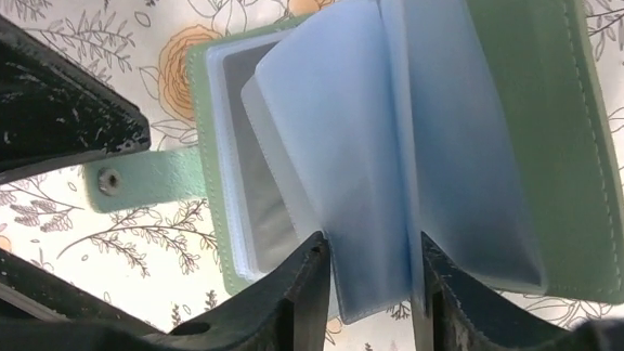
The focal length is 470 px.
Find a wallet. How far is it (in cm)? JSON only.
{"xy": [400, 115], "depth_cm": 14.1}
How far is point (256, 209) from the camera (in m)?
0.18
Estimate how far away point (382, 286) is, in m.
0.14
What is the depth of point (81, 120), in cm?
14.7
